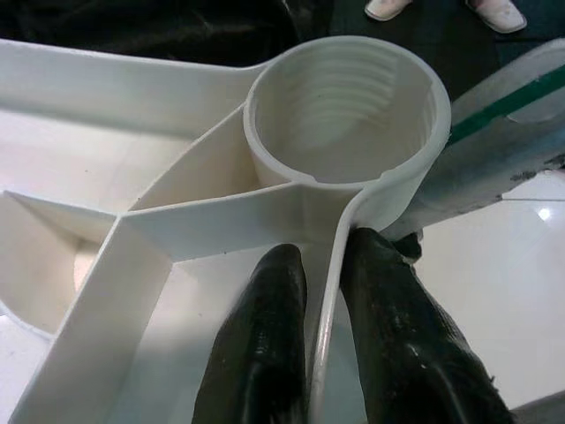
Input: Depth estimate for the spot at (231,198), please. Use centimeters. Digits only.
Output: 9.5
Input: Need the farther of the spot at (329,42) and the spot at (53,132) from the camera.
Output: spot at (53,132)
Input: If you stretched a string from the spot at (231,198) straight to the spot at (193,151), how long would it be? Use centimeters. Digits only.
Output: 3.4
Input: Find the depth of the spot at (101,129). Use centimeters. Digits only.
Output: 16.2
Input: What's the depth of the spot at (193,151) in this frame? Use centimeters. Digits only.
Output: 11.9
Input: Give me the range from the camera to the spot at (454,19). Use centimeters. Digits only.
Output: 112.4
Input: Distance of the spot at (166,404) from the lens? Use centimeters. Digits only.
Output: 10.7
